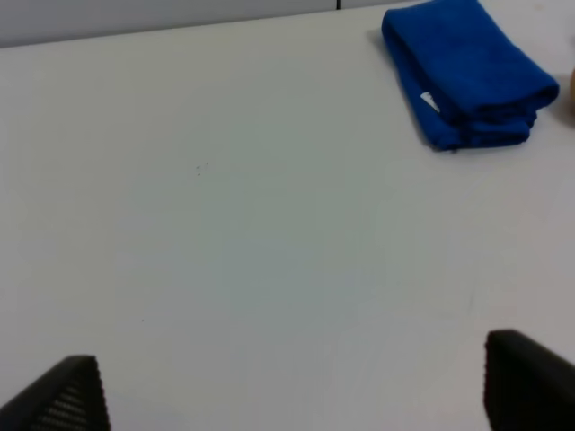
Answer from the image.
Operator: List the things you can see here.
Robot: blue cloth, pale tabletop, dark gripper tips, part of a tan object
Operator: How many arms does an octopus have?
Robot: eight
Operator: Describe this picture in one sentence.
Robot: A folded blue cloth lies near the top right of a mostly bare, pale tabletop, with dark gripper tips showing in the bottom corners.
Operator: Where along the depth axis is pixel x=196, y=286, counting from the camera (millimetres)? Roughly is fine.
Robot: About 340 mm
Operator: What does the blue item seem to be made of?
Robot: It seems to be made of soft fabric.
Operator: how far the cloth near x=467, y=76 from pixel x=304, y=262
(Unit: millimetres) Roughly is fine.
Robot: About 208 mm
